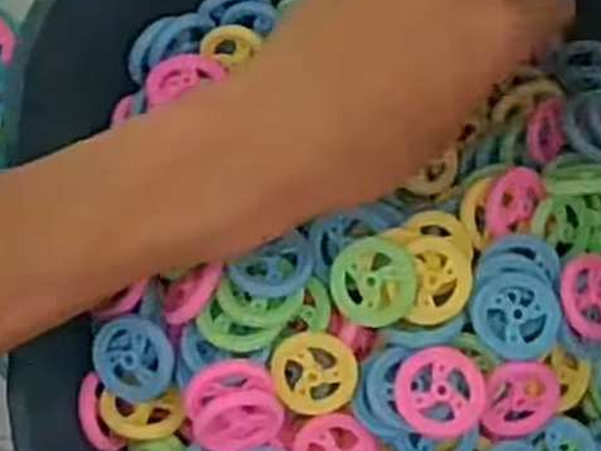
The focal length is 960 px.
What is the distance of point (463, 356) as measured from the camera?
31.9 cm

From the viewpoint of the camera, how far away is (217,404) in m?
0.313

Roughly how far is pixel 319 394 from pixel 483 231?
8.2 centimetres

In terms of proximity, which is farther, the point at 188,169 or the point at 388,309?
the point at 388,309

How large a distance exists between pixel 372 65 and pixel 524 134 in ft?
0.356

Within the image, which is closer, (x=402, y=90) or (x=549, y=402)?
(x=402, y=90)

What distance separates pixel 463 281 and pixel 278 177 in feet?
0.266

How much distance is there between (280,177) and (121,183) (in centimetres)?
4.7

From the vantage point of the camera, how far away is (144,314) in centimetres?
32.4

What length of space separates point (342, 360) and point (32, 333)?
0.102 meters

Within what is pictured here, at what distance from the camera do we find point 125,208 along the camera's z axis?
285 mm

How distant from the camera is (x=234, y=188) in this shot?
0.286 metres

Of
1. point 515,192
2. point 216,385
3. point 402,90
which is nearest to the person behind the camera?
point 402,90

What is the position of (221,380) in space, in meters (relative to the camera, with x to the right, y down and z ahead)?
(-0.026, 0.051, 0.315)

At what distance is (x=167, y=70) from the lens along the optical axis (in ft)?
1.163

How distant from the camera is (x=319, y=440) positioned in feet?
1.079

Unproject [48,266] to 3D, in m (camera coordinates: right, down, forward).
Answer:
(-0.074, 0.012, 0.285)

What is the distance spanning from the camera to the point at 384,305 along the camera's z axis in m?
0.322

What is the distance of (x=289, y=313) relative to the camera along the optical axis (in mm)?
321

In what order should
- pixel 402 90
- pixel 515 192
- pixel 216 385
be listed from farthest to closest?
1. pixel 515 192
2. pixel 216 385
3. pixel 402 90

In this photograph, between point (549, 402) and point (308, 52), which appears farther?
point (549, 402)

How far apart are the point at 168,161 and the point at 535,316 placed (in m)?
0.135

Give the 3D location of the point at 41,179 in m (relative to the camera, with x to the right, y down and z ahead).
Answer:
(-0.077, -0.014, 0.285)
